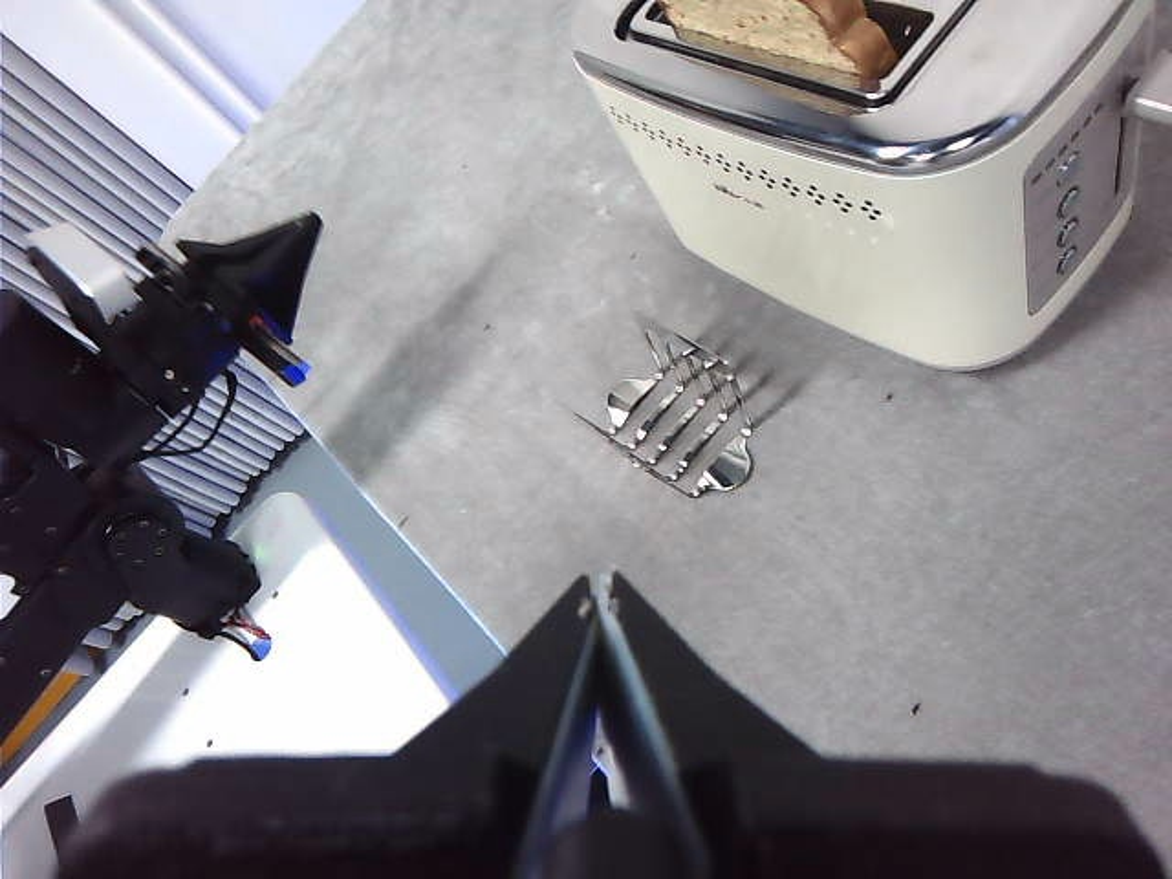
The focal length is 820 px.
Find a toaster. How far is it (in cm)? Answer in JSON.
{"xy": [934, 206], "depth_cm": 31.7}
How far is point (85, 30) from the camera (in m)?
1.17
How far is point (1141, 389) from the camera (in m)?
0.40
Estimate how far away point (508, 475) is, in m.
0.55
